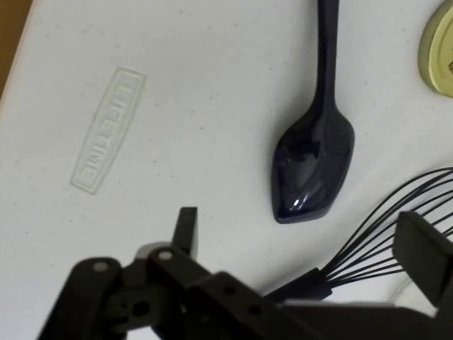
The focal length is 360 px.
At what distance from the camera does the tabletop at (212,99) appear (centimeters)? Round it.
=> It's 21 cm away.
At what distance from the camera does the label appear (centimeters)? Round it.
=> It's 20 cm away.
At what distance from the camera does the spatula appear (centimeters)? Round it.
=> It's 23 cm away.
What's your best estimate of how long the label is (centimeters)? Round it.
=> It comes to about 8 cm.
